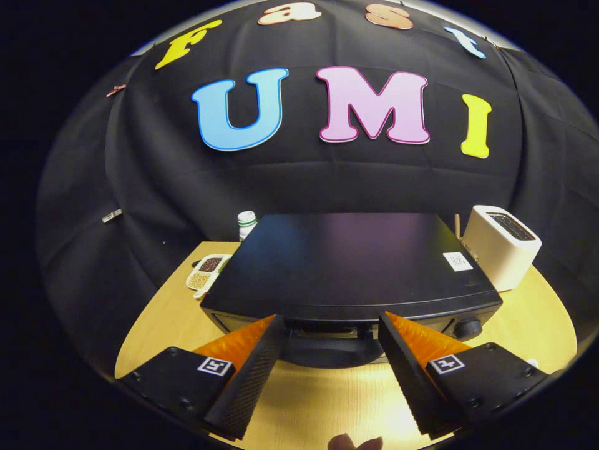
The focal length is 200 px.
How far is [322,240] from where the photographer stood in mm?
272

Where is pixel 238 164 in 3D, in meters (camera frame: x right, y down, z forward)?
(-0.216, -0.236, 0.653)

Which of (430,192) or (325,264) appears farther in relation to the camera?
(430,192)

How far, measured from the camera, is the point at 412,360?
0.066 meters

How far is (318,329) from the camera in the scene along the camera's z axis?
16.5 cm

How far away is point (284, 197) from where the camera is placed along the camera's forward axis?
0.700 meters

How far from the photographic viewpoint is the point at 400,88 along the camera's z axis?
0.446m

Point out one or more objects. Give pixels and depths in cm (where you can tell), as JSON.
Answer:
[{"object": "white slot toaster", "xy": [504, 247], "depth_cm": 25.9}, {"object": "green band", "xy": [246, 224]}, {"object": "wooden table", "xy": [316, 406]}, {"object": "black toaster oven", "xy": [341, 262], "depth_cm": 22.7}, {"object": "round knob", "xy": [467, 327], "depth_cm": 13.2}]

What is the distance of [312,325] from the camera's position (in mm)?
162

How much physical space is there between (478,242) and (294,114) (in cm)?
66.5

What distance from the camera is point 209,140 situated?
608 millimetres

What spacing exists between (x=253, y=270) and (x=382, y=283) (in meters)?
0.146

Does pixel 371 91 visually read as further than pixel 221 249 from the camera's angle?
No

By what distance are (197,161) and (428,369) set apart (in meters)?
0.816

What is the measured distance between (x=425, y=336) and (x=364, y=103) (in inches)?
26.07

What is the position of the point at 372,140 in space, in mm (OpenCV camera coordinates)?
(215, -306, 561)

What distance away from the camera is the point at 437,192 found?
608 millimetres

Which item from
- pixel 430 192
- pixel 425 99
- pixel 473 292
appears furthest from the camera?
pixel 430 192
